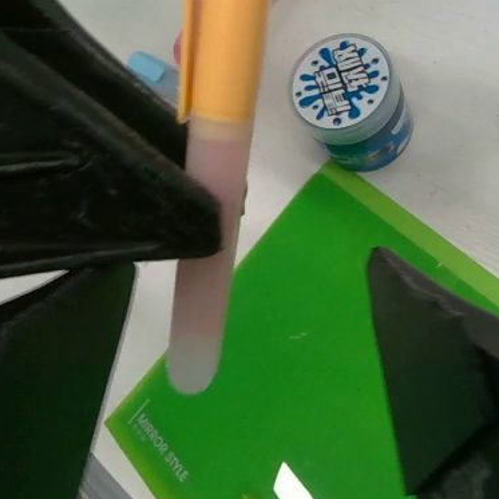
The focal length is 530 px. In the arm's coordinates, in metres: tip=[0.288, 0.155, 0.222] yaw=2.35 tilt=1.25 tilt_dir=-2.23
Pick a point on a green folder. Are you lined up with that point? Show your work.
Green folder: pixel (293, 399)
Spot straight below the gripper: (249, 258)
Gap right in the image ≈ -0.060 m (measured in the arm's xy plane; from this camera angle, the point appears right of the landing spot)
Gap up in the image ≈ -0.042 m
Image right, in the arm's axes = (cos(yaw), sin(yaw)) = (cos(2.35), sin(2.35)) = (-0.703, 0.711)
Image up, in the arm's axes = (-sin(yaw), cos(yaw)) = (-0.711, -0.703)
Move = gap right × image right + gap up × image up = -0.060 × (-0.703, 0.711) + (-0.042) × (-0.711, -0.703) = (0.072, -0.013) m
Goal = tip + move = (0.288, 0.155) + (0.072, -0.013) = (0.360, 0.142) m
Distance to move = √(0.072² + (-0.013)²) = 0.073 m
Lined up (within 0.02 m)? 0.073 ≥ 0.02, so no
